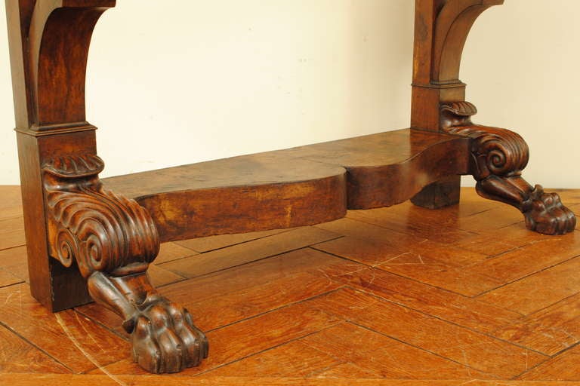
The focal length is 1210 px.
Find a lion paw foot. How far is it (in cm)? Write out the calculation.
Location: (167, 338)
Opposite edges: (136, 317), (200, 361)
Apparent span = √((200 - 136)² + (361 - 317)²) = 78 px
Physical span ≈ 12.1 cm
Depth = focal length × physical span / apparent span = 1210 × 12.1 / 78 = 187.7 cm
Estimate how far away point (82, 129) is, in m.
2.042
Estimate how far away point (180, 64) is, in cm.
308.3
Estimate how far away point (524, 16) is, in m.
3.093
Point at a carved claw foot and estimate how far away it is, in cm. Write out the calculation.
Location: (506, 171)
Opposite edges: (445, 103), (562, 233)
Apparent span = √((562 - 445)² + (233 - 103)²) = 175 px
Physical span ≈ 37.8 cm
Depth = focal length × physical span / apparent span = 1210 × 37.8 / 175 = 261.4 cm
